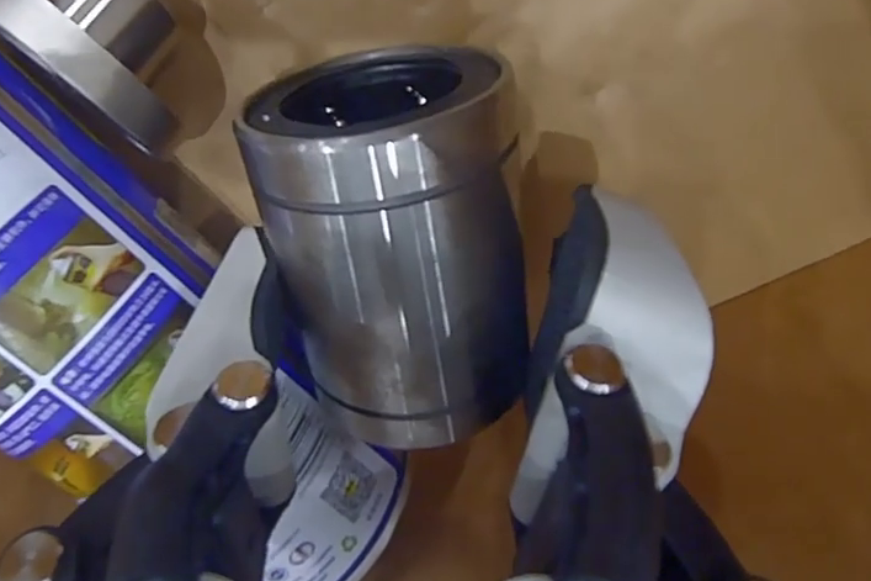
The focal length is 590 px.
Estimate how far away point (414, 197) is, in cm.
8.5
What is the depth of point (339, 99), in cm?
10.5
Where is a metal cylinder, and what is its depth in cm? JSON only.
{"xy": [382, 160], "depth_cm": 8.3}
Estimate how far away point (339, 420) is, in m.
0.110
